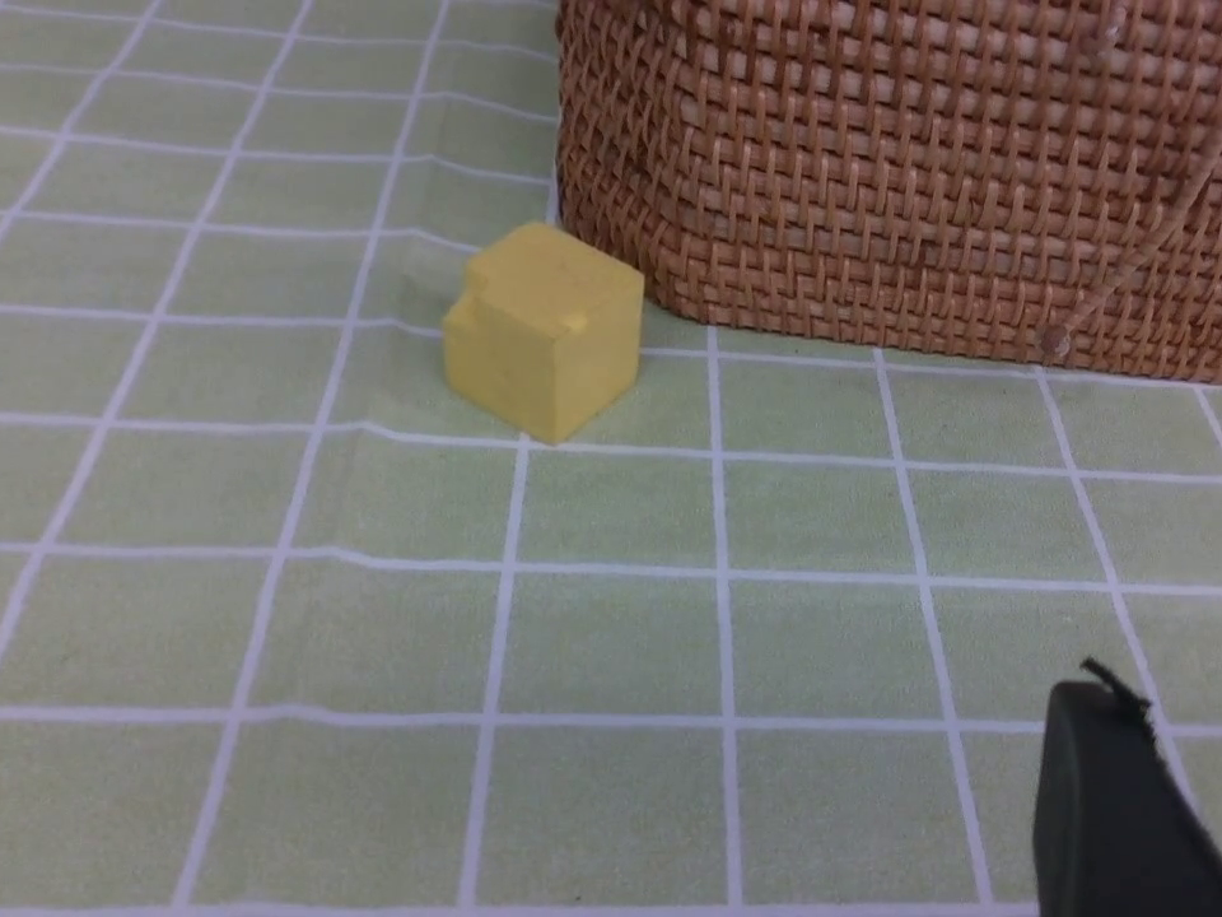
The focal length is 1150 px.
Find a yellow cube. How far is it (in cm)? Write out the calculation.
Position in the image: (539, 326)
Opposite edges: (503, 419), (589, 246)
Span in the image = √((589 − 503)² + (419 − 246)²) = 193 px
Physical span ≈ 4.8 cm
Distance = focal length × physical span ÷ span in the image = 1150 × 4.8 ÷ 193 = 28.6 cm
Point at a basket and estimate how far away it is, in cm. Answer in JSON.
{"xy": [1110, 186], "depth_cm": 29.3}
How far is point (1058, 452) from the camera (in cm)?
31.2
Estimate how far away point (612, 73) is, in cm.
29.8
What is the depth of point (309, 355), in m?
0.293
